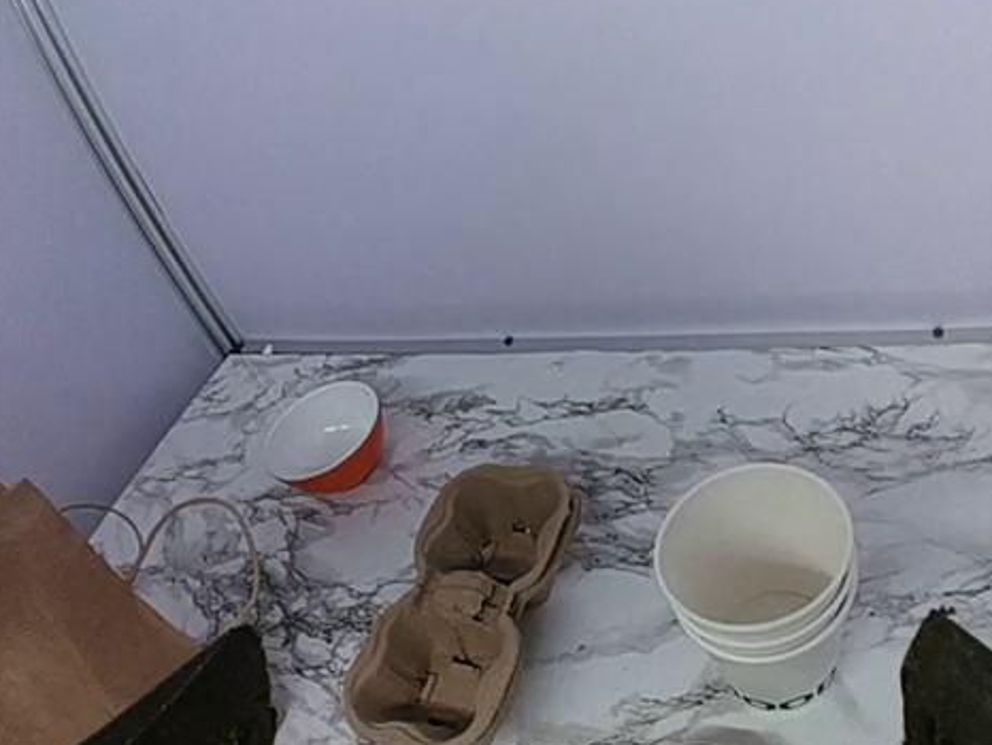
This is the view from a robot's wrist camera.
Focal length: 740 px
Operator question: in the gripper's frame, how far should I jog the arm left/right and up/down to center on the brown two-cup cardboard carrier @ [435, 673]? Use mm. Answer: 94 millimeters left and 313 millimeters down
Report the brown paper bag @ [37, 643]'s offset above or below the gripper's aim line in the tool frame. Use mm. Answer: 205 millimeters down
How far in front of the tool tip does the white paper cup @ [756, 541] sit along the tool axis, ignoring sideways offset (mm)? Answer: approximately 206 millimeters
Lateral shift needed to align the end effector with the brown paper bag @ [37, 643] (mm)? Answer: 295 millimeters left
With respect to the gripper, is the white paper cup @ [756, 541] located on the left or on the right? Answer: right
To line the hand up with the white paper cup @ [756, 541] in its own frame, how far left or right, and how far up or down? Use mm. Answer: 90 millimeters right and 176 millimeters down
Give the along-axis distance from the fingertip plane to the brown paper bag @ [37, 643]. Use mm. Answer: approximately 124 millimeters
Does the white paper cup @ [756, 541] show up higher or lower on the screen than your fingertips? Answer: higher
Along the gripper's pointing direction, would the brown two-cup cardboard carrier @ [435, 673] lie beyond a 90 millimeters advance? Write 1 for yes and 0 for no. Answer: 1
